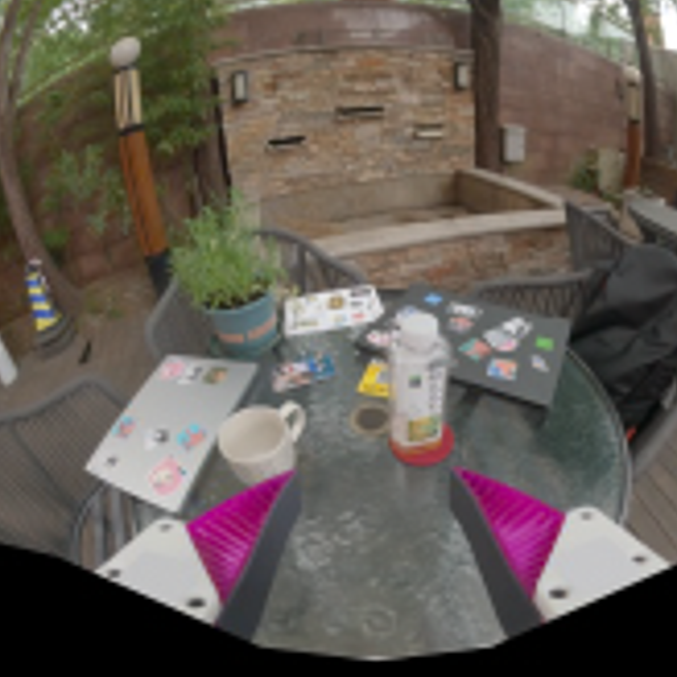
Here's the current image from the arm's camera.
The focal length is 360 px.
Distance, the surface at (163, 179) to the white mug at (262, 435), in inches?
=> roughly 115.5 in
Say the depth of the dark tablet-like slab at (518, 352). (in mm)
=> roughly 565 mm
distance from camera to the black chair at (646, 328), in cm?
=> roughly 53.2 cm
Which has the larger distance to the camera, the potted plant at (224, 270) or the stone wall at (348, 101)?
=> the stone wall
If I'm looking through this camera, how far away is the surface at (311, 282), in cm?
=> roughly 129.2 cm
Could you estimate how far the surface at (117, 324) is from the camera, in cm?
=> roughly 250.9 cm
